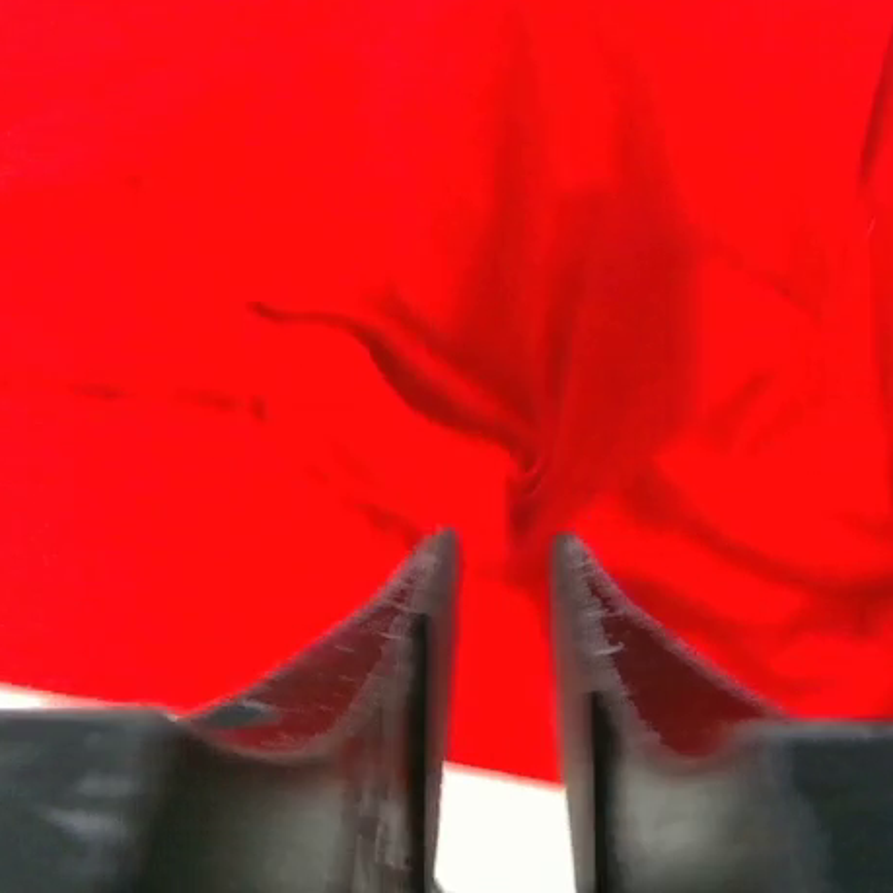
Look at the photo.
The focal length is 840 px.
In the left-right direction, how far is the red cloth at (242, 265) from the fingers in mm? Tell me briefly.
For the red cloth: 84 mm left.
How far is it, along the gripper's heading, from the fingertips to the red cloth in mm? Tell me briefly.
Something like 127 mm.
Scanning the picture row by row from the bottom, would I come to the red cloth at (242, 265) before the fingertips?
No.
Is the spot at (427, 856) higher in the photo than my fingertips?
No.
